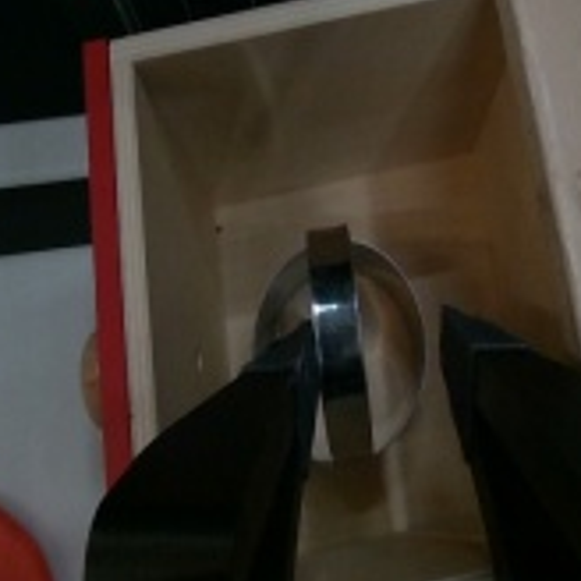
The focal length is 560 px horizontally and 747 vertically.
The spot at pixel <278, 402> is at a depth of 0.100 meters.
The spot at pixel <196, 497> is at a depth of 0.077 meters.
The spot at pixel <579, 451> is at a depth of 0.076 meters.
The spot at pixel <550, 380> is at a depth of 0.095 meters.
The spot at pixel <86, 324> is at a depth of 0.241 meters.
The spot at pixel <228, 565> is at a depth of 0.072 meters.
